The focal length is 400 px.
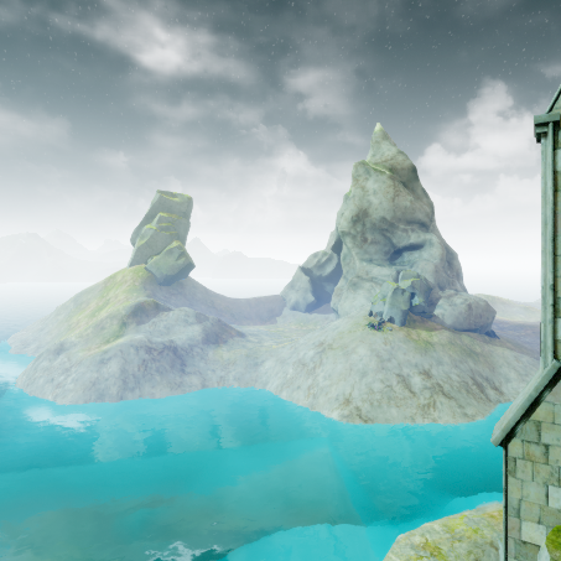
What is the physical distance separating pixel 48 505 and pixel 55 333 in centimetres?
3670

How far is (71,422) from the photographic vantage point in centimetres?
3659

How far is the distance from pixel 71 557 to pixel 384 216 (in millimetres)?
44786

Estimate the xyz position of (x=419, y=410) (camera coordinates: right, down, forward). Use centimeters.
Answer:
(1159, 1068, 3248)

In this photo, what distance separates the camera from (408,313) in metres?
41.1

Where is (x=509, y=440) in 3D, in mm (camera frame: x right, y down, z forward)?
(4711, 3253, 7909)

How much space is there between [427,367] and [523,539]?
2959 cm

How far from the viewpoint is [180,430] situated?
35407mm

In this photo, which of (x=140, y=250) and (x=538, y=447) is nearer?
(x=538, y=447)

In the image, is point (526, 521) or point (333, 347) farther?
point (333, 347)

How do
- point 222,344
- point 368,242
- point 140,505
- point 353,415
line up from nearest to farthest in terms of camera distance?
point 140,505 → point 353,415 → point 222,344 → point 368,242

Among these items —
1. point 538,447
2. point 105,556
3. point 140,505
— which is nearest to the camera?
point 538,447

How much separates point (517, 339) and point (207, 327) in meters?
38.9

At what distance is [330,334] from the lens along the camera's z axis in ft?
138

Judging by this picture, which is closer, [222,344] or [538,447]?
[538,447]

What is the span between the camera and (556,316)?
735 centimetres

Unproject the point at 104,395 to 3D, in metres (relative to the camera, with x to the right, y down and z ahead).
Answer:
(-16.19, 10.61, 39.04)

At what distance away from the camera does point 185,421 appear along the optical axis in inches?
1436

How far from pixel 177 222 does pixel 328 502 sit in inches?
2179

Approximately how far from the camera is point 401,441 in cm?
3053

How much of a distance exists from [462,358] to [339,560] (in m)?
25.3

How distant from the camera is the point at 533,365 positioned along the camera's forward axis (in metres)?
41.1

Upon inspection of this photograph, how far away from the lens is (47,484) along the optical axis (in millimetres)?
32147
